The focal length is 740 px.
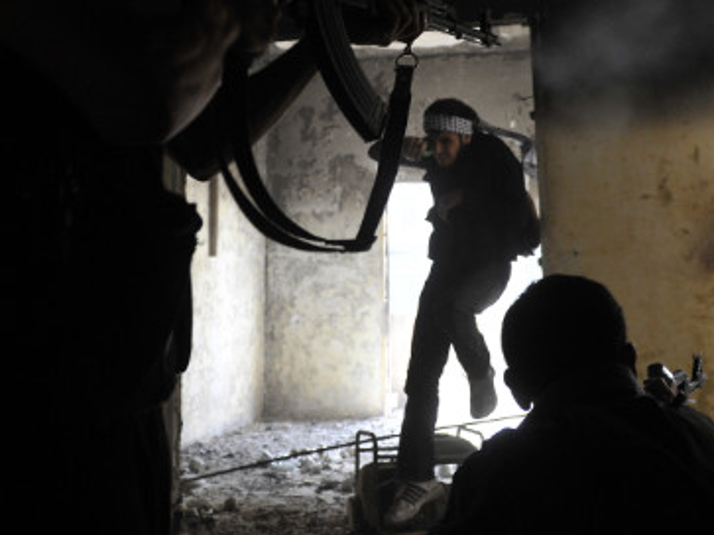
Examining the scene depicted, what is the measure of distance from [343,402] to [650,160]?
5462 mm

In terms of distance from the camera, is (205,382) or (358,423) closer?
(205,382)

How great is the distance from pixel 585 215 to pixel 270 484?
2551 millimetres

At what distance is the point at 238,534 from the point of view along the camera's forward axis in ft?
11.2

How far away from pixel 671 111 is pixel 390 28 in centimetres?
192

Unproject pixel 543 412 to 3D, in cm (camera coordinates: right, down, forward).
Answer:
(31, 24, 124)

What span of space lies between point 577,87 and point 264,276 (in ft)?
18.2

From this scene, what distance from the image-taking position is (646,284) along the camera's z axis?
3114 mm

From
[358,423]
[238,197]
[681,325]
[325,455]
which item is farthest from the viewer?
[358,423]

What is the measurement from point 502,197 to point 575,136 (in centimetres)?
44

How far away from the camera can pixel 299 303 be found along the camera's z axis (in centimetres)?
829

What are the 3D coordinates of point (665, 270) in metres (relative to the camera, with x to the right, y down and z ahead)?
(1.29, 0.01, 3.10)

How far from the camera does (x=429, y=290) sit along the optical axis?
3.54 m

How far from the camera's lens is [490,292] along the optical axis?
137 inches

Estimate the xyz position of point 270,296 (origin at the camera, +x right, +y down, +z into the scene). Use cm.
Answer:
(-97, 32, 835)

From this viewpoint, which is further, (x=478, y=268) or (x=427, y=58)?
(x=427, y=58)

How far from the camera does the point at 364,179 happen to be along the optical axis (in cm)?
836

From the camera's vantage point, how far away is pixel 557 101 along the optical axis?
327cm

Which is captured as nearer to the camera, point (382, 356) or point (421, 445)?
point (421, 445)

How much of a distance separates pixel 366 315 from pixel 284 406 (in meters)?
1.34

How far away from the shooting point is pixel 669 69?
10.4ft

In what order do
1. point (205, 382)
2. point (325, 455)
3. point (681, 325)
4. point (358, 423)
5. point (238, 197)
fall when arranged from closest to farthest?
point (238, 197) → point (681, 325) → point (325, 455) → point (205, 382) → point (358, 423)

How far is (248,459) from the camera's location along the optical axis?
5.74 meters
